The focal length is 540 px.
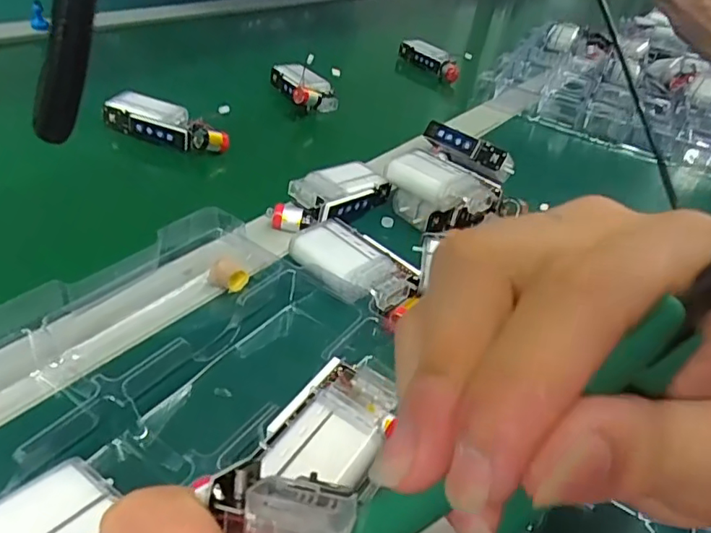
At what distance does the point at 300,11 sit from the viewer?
0.942 m

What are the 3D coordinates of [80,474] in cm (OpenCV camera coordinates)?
(-10.2, 7.8, 20.2)

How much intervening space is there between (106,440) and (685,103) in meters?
0.728

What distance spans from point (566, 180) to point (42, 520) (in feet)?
1.920

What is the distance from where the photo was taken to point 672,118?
0.653 meters

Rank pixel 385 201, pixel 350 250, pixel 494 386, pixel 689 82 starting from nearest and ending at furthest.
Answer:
pixel 494 386
pixel 350 250
pixel 385 201
pixel 689 82

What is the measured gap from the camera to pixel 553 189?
2.063ft

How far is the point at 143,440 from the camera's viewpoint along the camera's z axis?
23.0cm

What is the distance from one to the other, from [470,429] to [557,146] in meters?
0.558

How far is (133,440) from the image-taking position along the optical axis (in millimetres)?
230

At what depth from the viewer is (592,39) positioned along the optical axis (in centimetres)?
73.9

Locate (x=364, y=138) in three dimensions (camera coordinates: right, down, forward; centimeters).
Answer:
(1.4, -19.8, 84.1)

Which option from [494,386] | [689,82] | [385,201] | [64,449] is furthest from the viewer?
[689,82]

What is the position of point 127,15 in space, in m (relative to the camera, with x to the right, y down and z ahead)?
(-0.347, -0.382, 0.828)

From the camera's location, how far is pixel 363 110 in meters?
0.802

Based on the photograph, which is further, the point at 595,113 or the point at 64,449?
the point at 595,113

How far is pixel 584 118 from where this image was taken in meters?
0.593

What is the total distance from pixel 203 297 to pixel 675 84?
66.9 cm

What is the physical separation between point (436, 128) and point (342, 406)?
308 mm

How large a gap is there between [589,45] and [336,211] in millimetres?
563

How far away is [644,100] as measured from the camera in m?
0.677

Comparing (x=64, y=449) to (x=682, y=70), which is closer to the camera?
(x=64, y=449)

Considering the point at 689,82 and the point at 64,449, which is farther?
the point at 689,82
